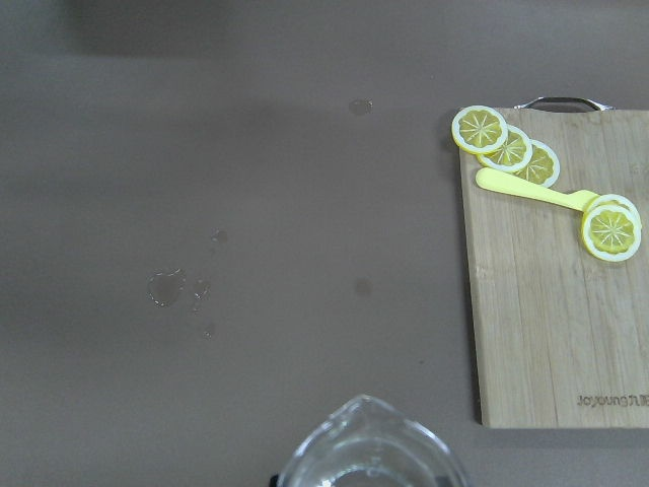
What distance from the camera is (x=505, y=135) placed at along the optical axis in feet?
1.61

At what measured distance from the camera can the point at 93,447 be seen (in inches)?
16.07

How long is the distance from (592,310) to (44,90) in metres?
0.62

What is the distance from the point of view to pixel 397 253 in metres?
0.47

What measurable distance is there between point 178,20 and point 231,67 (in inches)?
3.68

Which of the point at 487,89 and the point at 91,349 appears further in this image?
the point at 487,89

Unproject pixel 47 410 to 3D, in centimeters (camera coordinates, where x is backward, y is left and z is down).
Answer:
(-41.7, 24.8, 15.0)

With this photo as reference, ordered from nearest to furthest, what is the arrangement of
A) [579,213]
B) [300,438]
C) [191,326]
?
[300,438] → [191,326] → [579,213]

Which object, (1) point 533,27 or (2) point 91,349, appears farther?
(1) point 533,27

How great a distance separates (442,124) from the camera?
20.57 inches

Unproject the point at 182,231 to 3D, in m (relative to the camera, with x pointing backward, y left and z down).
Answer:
(-0.474, 0.145, -0.010)

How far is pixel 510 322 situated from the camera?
1.449 feet

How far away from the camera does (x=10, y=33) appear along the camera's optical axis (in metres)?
0.55

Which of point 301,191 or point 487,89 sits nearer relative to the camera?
point 301,191

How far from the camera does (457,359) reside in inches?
17.46

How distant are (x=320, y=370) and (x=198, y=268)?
0.16m

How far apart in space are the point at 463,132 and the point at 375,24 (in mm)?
183

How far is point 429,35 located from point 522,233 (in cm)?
26.7

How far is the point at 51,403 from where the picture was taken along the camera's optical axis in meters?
0.42

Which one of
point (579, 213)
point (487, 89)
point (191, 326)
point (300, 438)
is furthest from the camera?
point (487, 89)

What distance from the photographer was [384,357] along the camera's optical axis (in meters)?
0.44

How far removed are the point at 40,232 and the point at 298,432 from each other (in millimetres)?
322

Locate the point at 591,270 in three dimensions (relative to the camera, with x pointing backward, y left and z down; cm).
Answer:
(-45.6, -25.9, 2.8)
